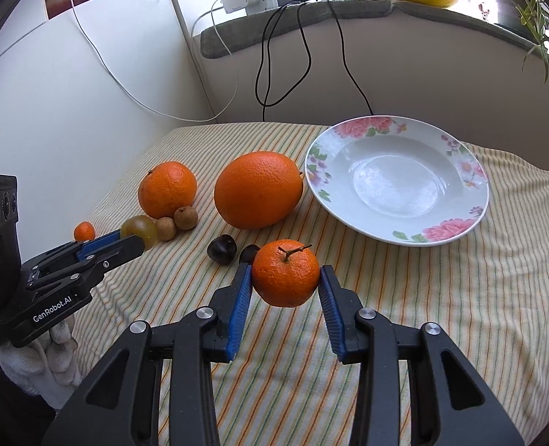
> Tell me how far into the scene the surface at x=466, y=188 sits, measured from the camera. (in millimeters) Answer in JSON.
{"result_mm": 146}
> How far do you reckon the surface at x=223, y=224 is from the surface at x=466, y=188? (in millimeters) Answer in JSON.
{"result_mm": 236}
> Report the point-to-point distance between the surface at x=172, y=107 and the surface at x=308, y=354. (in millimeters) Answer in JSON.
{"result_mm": 533}
